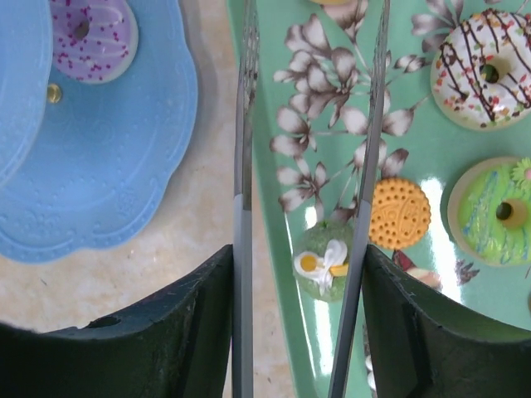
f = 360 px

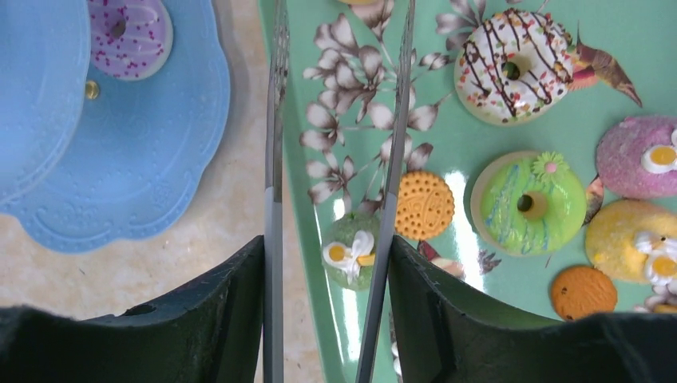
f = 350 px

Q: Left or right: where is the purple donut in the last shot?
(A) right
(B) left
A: B
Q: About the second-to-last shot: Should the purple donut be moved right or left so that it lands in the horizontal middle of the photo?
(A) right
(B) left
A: A
